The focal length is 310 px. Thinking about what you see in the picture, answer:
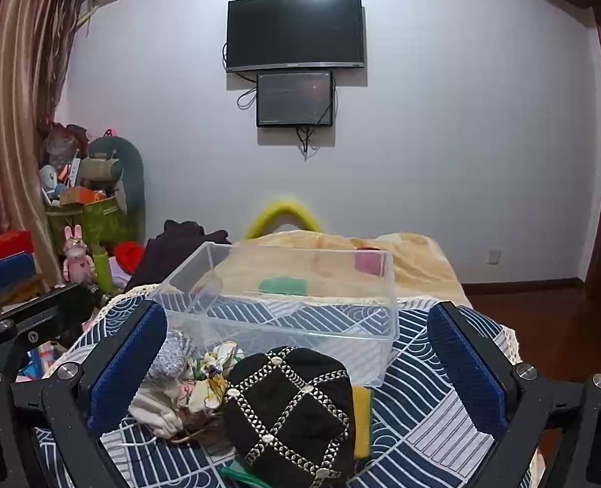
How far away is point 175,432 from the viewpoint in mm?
220

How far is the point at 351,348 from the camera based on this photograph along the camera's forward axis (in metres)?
0.254

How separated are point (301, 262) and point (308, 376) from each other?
190 mm

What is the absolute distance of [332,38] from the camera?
1.316 metres

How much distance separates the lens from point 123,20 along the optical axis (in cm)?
140.3

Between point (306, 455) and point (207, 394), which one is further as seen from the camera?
point (207, 394)

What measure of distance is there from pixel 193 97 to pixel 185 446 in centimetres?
173.7

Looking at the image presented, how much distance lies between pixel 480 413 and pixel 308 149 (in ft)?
5.272

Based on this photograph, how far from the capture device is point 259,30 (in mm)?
1336

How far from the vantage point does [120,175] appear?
1577 millimetres

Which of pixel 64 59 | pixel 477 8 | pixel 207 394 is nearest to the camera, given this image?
pixel 207 394

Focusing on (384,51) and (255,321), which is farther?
(384,51)

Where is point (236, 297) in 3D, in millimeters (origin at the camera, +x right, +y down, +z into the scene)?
(-90, 77, 437)

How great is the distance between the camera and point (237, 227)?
1780 mm

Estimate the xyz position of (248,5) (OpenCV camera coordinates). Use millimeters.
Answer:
(-276, -1258, 1286)

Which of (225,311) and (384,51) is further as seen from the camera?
(384,51)

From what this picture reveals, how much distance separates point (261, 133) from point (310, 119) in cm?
28.5

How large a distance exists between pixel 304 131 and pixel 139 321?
1.584 meters

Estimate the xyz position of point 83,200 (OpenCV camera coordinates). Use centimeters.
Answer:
(-113.8, -20.8, 134.2)

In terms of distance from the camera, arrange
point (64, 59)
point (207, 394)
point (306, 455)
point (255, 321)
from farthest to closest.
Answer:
point (64, 59)
point (255, 321)
point (207, 394)
point (306, 455)

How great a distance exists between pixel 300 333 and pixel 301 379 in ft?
0.136

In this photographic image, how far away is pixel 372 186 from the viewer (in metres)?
1.608

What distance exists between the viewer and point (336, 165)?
159.5 cm
